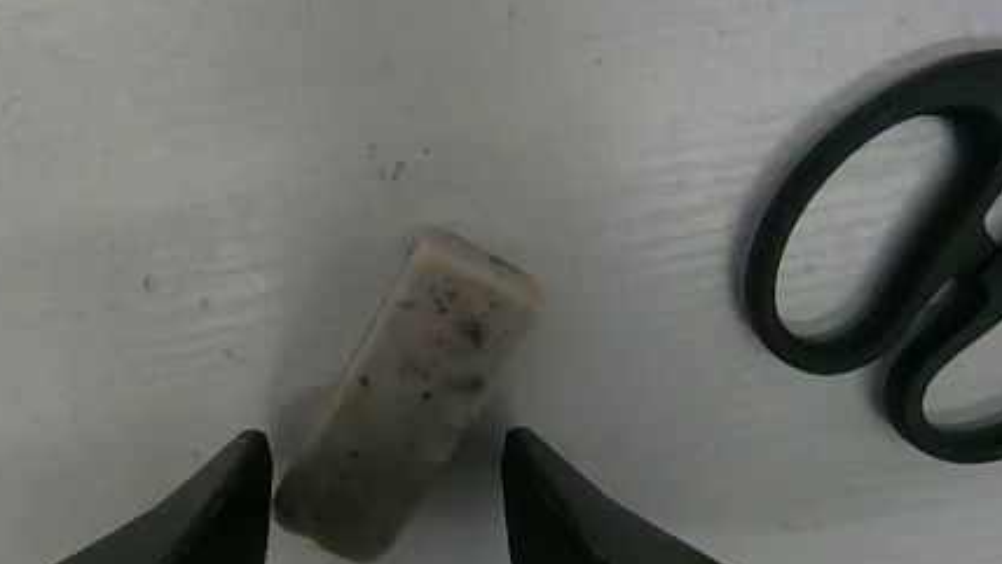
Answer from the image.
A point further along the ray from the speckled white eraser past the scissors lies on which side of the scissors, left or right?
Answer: Right
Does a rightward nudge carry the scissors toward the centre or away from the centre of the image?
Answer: Away from the centre
